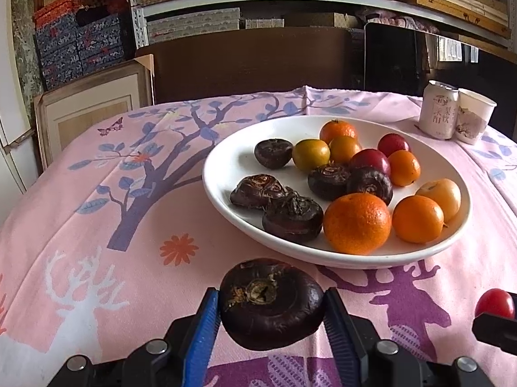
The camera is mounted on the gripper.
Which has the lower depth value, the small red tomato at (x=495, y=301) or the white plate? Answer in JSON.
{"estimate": "small red tomato"}
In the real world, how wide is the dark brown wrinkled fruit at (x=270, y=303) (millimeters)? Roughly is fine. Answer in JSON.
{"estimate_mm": 44}
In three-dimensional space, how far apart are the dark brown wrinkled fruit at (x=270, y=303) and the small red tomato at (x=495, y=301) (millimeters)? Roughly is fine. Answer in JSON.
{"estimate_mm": 135}
